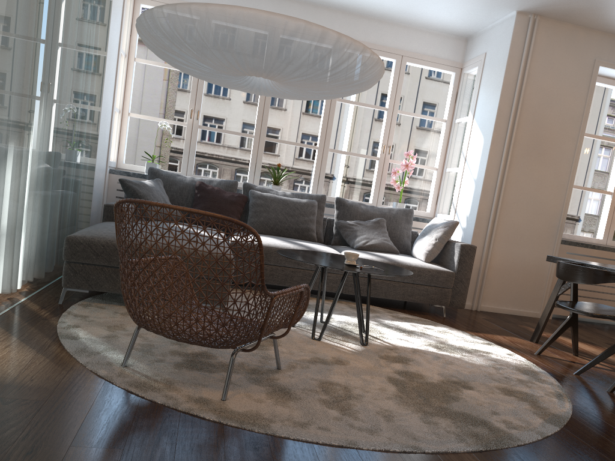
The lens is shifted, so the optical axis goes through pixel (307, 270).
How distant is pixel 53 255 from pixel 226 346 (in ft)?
6.79

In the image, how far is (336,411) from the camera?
2.10 m

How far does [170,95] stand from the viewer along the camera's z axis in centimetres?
5835

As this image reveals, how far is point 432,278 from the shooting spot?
176 inches

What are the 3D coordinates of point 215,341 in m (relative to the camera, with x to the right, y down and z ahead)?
(-0.34, 0.27, 1.99)

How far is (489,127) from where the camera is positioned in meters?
5.06

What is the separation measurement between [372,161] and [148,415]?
54.7 metres

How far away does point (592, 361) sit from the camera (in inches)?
130

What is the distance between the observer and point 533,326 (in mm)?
4828

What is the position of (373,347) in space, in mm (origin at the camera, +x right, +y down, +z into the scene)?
(393, 459, 3147)

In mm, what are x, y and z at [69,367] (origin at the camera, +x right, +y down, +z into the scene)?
(-959, 390, 2144)

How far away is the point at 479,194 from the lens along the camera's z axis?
16.7 ft

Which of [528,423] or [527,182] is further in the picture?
[527,182]

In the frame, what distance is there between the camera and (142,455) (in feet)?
5.11

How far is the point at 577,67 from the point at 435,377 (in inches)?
152

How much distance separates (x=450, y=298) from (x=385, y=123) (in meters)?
2.21

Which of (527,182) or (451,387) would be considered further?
(527,182)

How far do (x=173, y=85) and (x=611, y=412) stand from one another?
61534 mm

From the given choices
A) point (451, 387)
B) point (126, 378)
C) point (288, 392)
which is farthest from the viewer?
point (451, 387)

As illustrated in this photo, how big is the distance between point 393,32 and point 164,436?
5.15m

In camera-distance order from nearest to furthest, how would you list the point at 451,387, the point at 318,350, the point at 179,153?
the point at 451,387, the point at 318,350, the point at 179,153

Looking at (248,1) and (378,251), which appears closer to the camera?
(378,251)

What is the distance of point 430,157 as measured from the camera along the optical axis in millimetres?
53354
